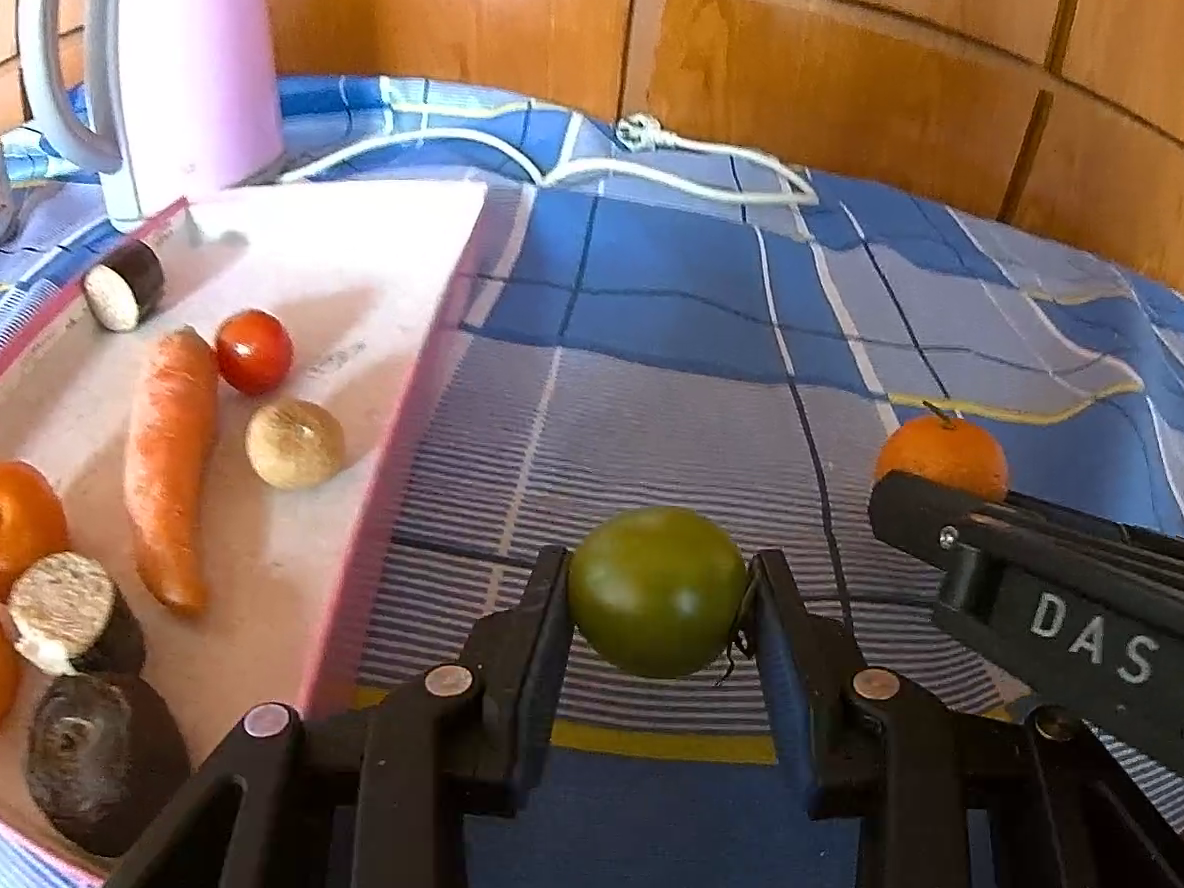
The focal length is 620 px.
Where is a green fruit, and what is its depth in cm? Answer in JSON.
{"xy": [655, 579], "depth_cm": 10.1}
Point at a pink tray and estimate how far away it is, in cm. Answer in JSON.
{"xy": [366, 267], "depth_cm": 25.8}
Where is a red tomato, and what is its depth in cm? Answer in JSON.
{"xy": [250, 344], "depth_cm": 17.0}
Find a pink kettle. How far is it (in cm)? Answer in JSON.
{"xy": [183, 105], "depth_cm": 25.2}
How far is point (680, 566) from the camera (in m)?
0.10
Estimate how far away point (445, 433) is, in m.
0.19
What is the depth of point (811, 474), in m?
0.20
